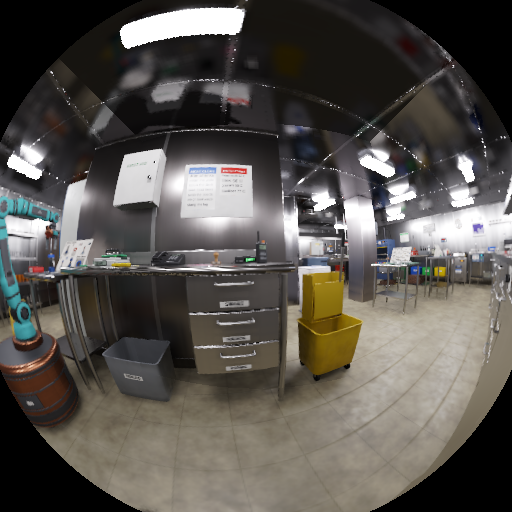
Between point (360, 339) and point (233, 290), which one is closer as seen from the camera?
point (233, 290)

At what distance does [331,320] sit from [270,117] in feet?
6.179

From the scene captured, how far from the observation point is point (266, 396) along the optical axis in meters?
0.854

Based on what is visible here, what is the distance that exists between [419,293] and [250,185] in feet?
14.161

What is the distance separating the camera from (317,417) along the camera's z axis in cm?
60.5

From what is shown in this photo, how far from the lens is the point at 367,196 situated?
283.3 cm

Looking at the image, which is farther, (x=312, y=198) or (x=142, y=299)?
(x=312, y=198)

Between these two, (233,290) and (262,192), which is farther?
(262,192)

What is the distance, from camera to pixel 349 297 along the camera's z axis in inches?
124.76

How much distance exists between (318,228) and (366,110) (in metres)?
6.182

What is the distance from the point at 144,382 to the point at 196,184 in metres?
1.464

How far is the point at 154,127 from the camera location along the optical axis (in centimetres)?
103.9

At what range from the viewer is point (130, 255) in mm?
1057

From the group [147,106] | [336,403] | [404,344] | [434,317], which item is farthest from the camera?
[434,317]

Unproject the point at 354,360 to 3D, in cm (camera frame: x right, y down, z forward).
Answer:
(87.2, 92.5, 111.5)

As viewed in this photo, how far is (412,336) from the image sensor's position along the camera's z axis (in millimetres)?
1151

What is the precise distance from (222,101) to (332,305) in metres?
1.812

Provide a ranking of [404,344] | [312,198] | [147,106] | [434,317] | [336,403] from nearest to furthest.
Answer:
[336,403], [147,106], [404,344], [434,317], [312,198]

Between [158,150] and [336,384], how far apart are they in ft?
7.276

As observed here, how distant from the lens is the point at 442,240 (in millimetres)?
2879

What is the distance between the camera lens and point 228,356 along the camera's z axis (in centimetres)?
67.6

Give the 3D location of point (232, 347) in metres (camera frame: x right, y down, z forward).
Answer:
(-0.112, 0.437, 0.720)

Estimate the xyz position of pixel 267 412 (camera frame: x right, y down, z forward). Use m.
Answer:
(0.069, 0.937, 0.702)
